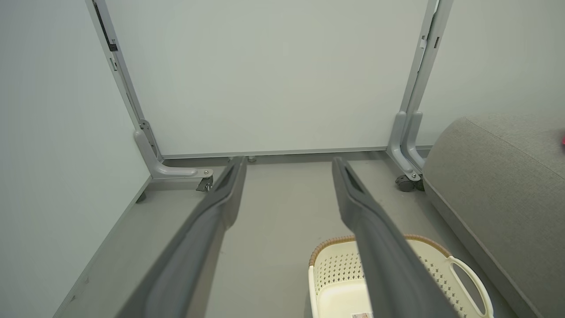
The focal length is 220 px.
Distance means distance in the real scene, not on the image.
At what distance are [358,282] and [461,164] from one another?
398 millimetres

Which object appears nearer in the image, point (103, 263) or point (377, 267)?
point (377, 267)

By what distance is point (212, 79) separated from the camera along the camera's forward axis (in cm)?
72.4

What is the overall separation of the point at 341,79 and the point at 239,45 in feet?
1.182

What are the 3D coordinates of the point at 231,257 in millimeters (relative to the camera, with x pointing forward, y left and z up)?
(597, 142, -296)

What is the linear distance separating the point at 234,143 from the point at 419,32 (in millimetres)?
751

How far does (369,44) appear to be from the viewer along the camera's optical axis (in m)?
0.697

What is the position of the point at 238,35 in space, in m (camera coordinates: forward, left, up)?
(0.658, 0.135, 0.358)

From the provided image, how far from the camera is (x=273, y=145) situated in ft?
2.886

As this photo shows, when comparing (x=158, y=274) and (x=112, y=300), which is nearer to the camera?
(x=158, y=274)

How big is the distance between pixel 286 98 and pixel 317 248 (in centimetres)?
51.8

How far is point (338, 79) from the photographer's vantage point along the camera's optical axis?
752 millimetres

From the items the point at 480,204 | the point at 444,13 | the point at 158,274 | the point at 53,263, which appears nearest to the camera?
the point at 158,274

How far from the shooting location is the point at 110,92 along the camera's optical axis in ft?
1.878

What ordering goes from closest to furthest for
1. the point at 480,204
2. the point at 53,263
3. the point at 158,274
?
1. the point at 158,274
2. the point at 53,263
3. the point at 480,204

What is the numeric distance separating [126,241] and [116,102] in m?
0.416

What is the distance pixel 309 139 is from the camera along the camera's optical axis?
873mm

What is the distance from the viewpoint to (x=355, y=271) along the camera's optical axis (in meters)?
0.512

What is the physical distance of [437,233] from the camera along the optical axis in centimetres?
64.0

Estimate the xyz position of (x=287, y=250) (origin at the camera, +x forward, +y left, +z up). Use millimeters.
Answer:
(614, -14, -281)

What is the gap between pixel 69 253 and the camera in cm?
43.9

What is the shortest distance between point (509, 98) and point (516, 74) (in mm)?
99

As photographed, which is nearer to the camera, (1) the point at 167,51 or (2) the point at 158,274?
(2) the point at 158,274
